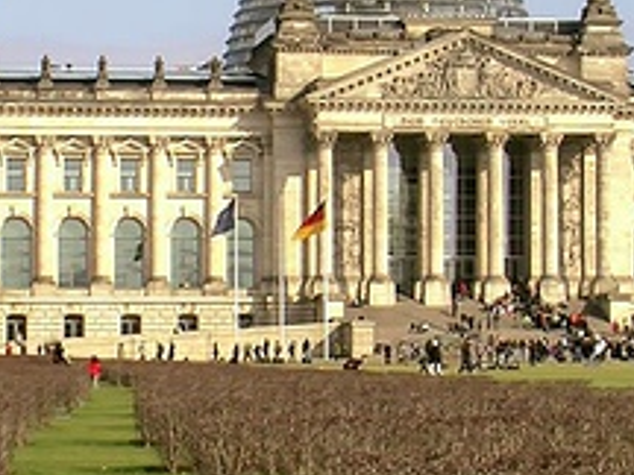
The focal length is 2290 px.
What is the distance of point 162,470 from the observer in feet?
139

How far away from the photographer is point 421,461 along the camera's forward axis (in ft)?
84.8

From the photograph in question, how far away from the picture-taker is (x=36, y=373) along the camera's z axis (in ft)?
231

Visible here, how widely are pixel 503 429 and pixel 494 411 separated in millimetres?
6858

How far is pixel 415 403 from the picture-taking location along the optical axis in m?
43.7

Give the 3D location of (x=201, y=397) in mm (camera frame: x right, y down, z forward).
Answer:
(-2372, 3275, 46973)

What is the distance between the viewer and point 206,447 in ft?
114

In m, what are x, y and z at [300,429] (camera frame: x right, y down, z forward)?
(-0.24, 2.92, 34.82)

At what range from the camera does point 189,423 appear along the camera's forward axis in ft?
129

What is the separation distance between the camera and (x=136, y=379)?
236 feet

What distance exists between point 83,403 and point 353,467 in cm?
4790

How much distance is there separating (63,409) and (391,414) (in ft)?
86.0

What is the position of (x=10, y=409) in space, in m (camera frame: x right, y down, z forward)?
(-6.05, 3.39, 45.32)

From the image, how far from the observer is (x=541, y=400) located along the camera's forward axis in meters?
45.9

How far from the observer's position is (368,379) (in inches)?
2557
